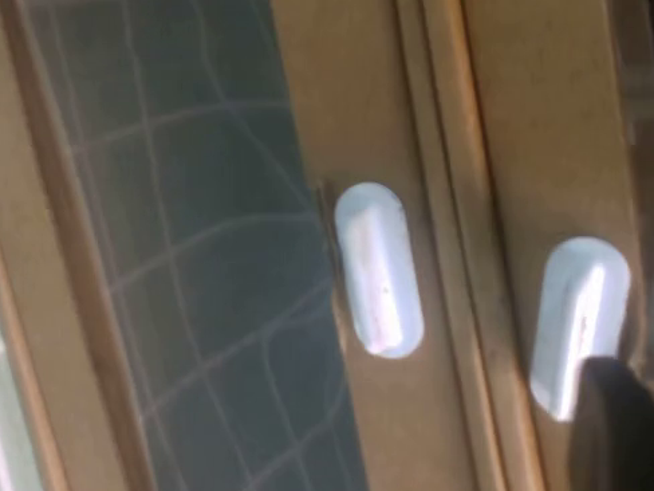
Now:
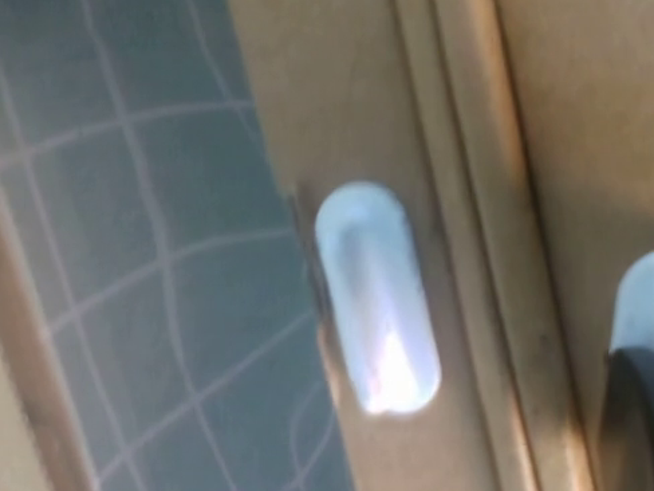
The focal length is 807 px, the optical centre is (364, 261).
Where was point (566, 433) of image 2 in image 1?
[513, 371]
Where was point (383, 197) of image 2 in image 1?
[386, 195]
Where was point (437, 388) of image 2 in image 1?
[421, 338]
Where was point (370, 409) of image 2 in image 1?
[371, 352]
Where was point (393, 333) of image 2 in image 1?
[389, 295]
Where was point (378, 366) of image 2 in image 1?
[377, 320]
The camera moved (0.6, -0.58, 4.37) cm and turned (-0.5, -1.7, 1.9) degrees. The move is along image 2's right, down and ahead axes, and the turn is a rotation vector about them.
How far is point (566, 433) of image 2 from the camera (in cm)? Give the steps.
Same point in image 1: (513, 371)
Lens distortion: small
With the camera's turn undone = (513, 371) rotated by (0.5, 1.7, -1.9) degrees = (541, 359)
Parallax in y = 359 - 433 = -74 px
Pixels from centre = 359 - 261 = 98 px
Depth = (focal length · move down - pixels from centre · move ahead) / parallax = (807 · (-0.58) - 98 · 4.37) / (-74) = (-468.06 - 428.26) / (-74) = -896.32 / (-74) = 12.1 cm
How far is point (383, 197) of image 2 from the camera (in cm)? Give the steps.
Same point in image 1: (386, 195)
Lens distortion: small
With the camera's turn undone = (386, 195) rotated by (0.5, 1.7, -1.9) degrees = (408, 187)
Parallax in x = 408 - 383 = 25 px
Pixels from centre = 408 - 364 = 44 px
Depth = (focal length · move right - pixels from centre · move ahead) / parallax = (807 · 0.6 - 44 · 4.37) / 25 = (484.2 - 192.28) / 25 = 291.92 / 25 = 11.7 cm
